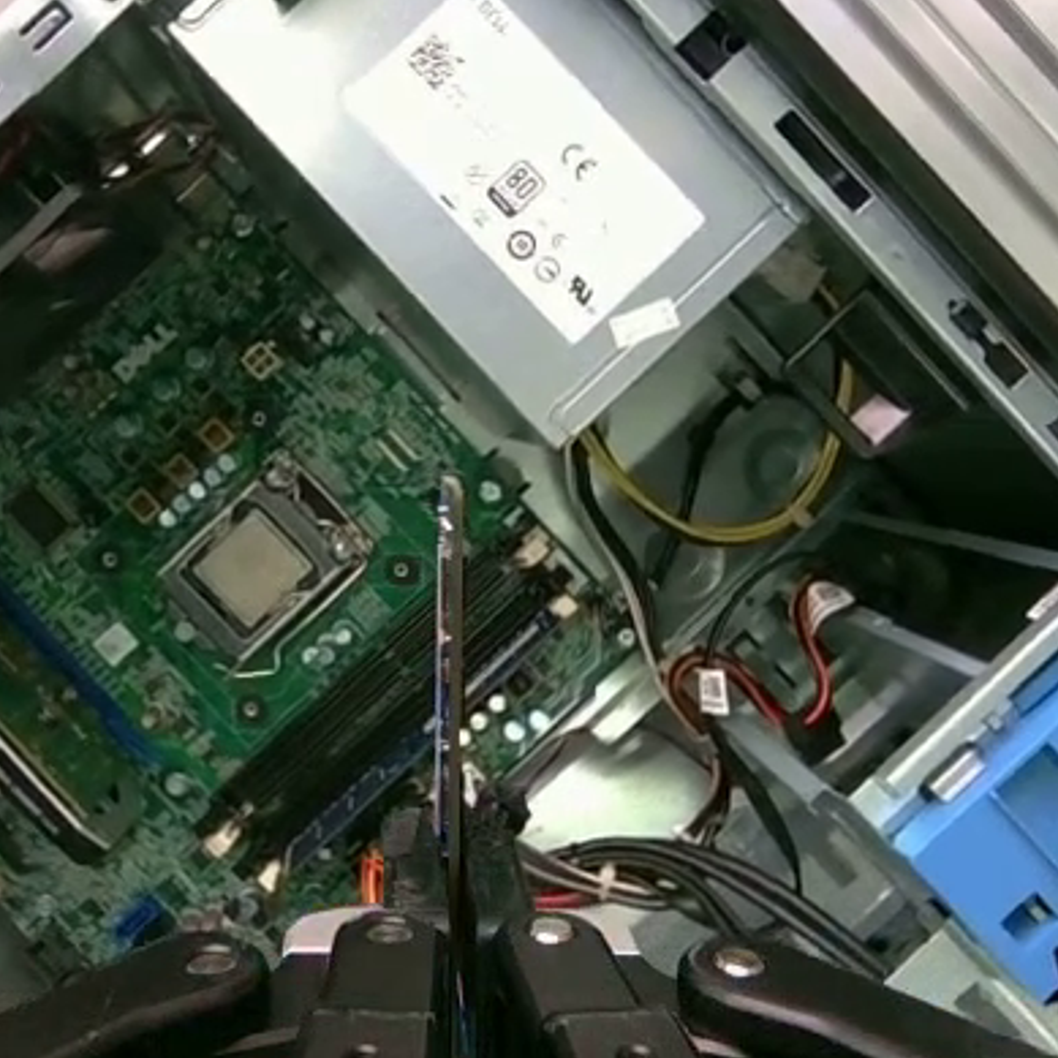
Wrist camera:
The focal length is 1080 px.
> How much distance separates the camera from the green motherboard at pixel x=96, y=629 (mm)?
about 394 millimetres
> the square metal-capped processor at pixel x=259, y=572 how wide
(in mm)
about 50 millimetres
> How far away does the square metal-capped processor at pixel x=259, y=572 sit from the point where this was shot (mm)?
about 388 millimetres
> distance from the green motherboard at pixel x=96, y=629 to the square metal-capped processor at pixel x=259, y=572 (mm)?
about 64 millimetres
